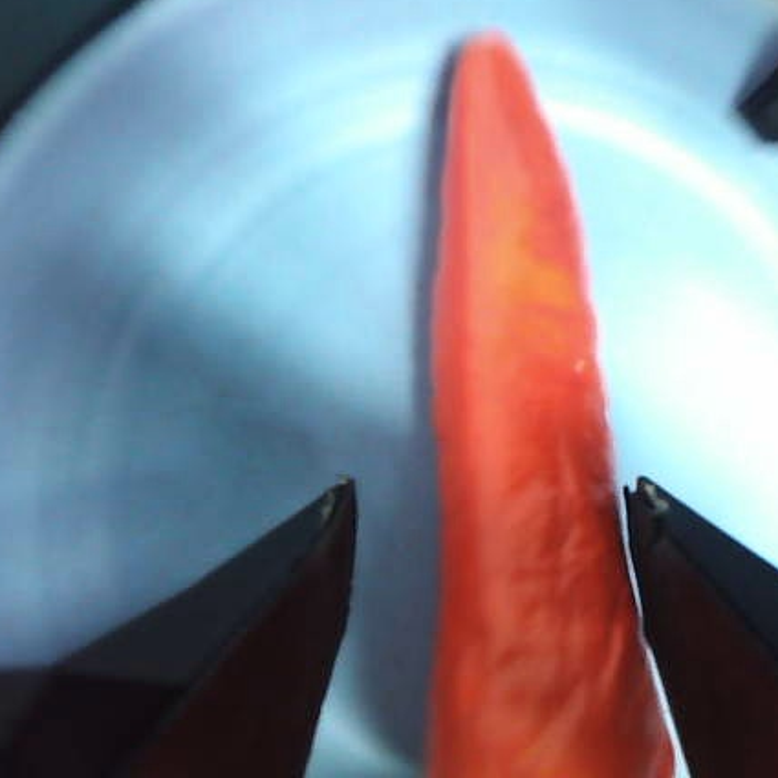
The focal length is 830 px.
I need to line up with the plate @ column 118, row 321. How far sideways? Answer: 6.7 centimeters to the left
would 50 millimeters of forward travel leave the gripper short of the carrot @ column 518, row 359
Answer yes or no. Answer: No
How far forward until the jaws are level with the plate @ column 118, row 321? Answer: 2.5 centimeters
